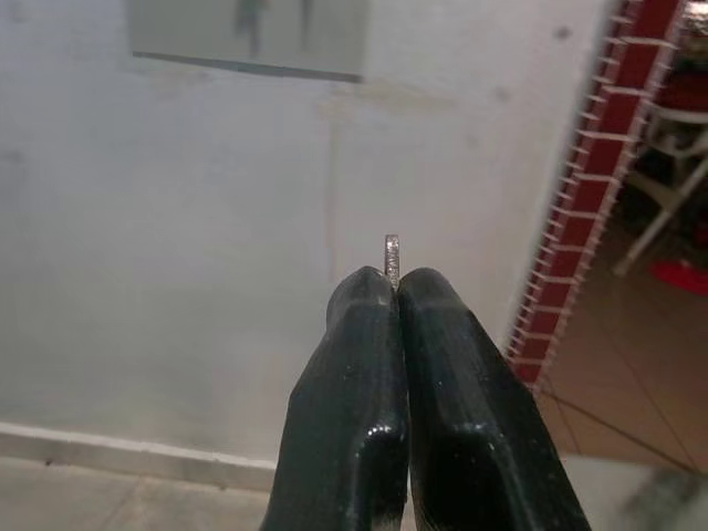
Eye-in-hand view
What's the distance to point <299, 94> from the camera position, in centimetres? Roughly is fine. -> 60 centimetres
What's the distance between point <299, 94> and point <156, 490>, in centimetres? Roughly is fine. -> 85 centimetres
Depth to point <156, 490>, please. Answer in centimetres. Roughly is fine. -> 94 centimetres
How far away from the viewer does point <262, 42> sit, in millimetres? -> 570 millimetres
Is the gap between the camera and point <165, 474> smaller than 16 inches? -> no
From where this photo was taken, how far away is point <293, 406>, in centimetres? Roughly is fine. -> 6 centimetres
